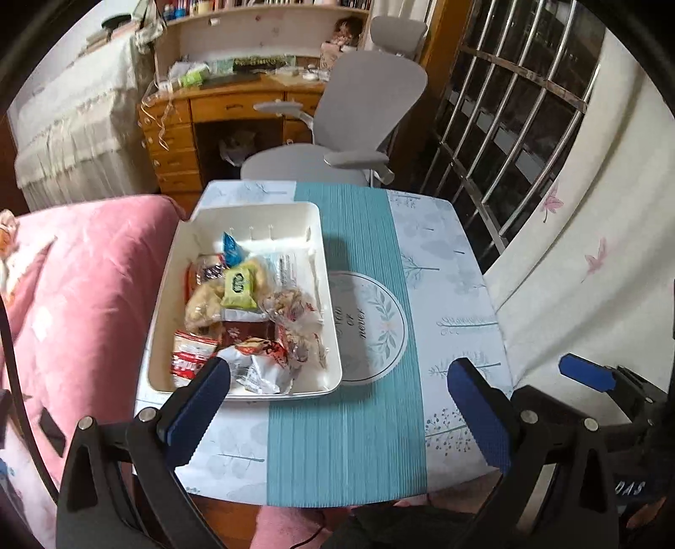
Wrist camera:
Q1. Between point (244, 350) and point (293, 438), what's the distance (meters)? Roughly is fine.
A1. roughly 0.15 meters

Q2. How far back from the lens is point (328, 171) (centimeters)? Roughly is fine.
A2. roughly 98 centimeters

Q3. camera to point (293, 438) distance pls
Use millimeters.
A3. roughly 311 millimeters

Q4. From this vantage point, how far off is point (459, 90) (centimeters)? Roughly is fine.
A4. roughly 62 centimeters

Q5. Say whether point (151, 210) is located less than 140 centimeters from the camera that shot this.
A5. yes

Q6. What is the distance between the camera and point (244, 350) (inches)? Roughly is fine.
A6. roughly 11 inches

